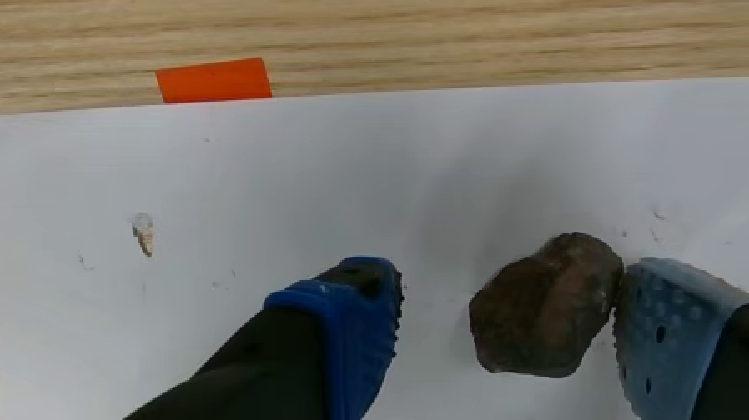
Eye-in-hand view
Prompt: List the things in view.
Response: A brown rock, two blue-tipped gripper fingers, a white surface, an orange strip, a small pale and tan fragment, and a wood-grain surface.

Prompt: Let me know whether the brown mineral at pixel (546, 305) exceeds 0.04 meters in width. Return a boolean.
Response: False

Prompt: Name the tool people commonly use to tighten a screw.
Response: A screwdriver

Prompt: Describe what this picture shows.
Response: A gripper with blue-tipped fingers is next to a dark brown rock on a white surface, with wood grain and an orange strip along the top.

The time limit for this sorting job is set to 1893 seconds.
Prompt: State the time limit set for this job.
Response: 1893 seconds

